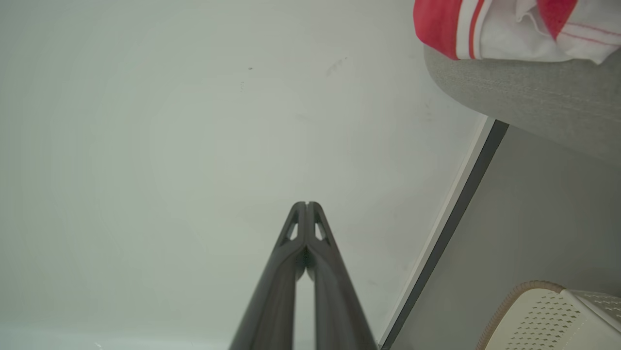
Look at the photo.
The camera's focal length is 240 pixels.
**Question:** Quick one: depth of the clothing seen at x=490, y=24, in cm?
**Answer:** About 15.0 cm

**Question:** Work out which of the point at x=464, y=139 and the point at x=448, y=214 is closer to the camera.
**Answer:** The point at x=464, y=139

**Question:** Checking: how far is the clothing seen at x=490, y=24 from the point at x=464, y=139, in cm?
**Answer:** About 45.8 cm

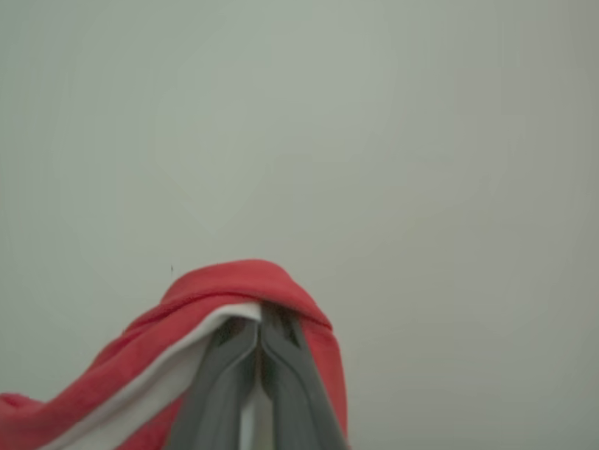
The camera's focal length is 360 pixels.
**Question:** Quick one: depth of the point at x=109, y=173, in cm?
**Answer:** About 53.5 cm

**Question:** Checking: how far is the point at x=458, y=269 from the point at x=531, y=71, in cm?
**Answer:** About 38.2 cm

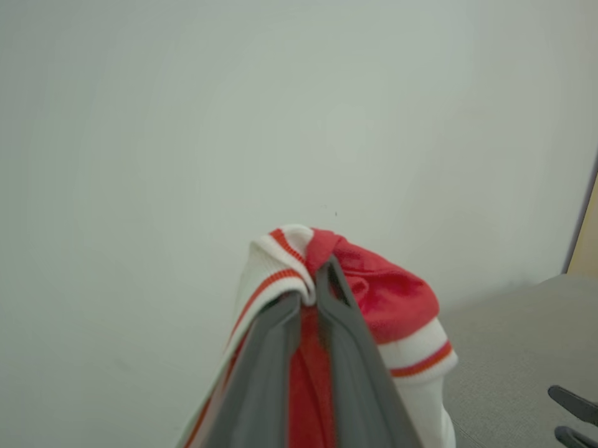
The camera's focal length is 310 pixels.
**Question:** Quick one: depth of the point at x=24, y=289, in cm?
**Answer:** About 38.8 cm

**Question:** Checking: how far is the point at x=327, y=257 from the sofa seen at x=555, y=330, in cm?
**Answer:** About 88.2 cm

